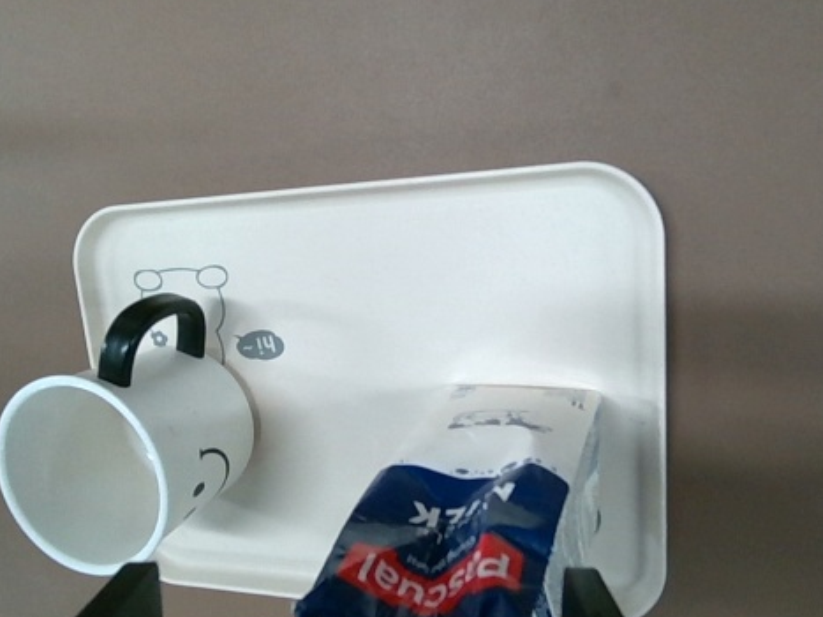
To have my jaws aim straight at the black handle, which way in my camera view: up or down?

Up

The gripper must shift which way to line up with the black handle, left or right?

Left

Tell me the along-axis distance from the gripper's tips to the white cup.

7.7 in

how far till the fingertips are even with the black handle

6.1 in

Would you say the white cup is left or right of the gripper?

Left

